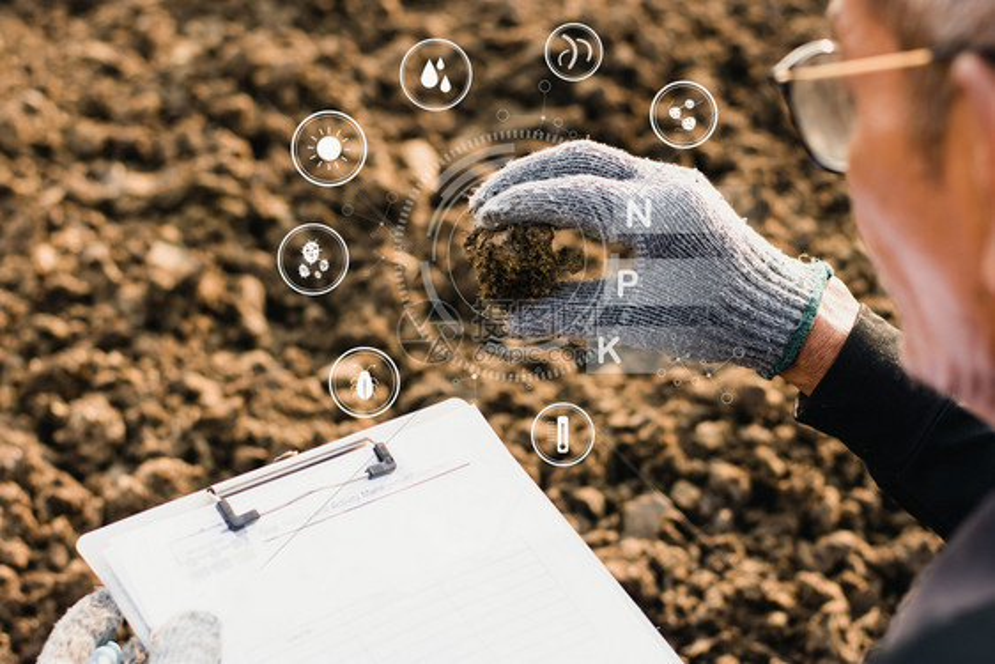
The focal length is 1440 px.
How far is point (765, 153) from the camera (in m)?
1.201
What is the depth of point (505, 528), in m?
0.776
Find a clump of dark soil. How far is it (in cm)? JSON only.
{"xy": [519, 261], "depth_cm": 82.8}
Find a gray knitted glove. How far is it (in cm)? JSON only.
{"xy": [668, 264], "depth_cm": 83.1}
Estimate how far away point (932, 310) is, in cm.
60.2
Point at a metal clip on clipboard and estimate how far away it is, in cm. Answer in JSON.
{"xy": [289, 470], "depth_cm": 78.6}
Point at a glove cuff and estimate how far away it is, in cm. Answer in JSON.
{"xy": [802, 326], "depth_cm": 83.1}
